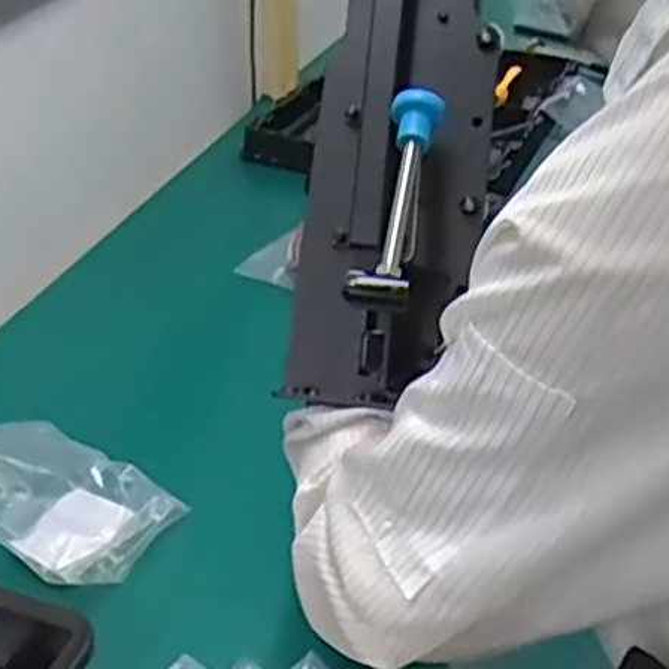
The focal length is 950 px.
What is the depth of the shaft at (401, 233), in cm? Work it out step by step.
Edge pixels: (416, 87), (373, 305)
Physical size ≈ 11.7 cm
Size in the image = √((416 − 373)² + (305 − 87)²) = 222 px
Depth = focal length × physical size / size in the image = 950 × 11.7 / 222 = 50.1 cm
